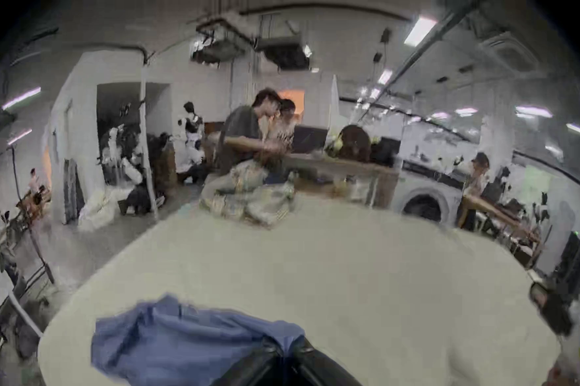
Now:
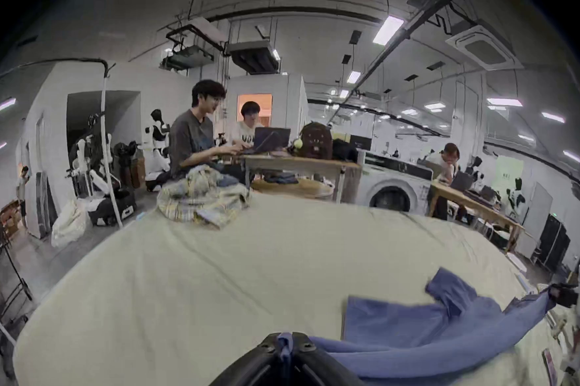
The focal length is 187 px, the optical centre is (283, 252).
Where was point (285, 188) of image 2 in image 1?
[320, 188]
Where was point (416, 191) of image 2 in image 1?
[448, 201]
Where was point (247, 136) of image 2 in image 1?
[282, 134]
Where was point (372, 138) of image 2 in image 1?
[401, 140]
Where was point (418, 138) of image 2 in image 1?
[447, 143]
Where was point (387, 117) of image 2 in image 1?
[417, 120]
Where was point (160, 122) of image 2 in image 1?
[193, 115]
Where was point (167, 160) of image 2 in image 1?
[200, 153]
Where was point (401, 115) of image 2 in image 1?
[431, 118]
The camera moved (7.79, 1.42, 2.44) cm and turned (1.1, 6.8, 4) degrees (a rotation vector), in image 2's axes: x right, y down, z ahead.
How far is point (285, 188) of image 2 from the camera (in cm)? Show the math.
Match in image 1: (320, 188)
Lens distortion: small
Corrected for the turn = (320, 188) rotated by (-1.1, -6.8, -4) degrees = (293, 191)
Parallax in x = 293 - 285 = 8 px, too small to triangulate
Depth by eye ≈ 155.8 cm
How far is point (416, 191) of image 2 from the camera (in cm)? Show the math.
Match in image 1: (448, 201)
Lens distortion: too large to triangulate
Depth by eye ≈ 111.8 cm
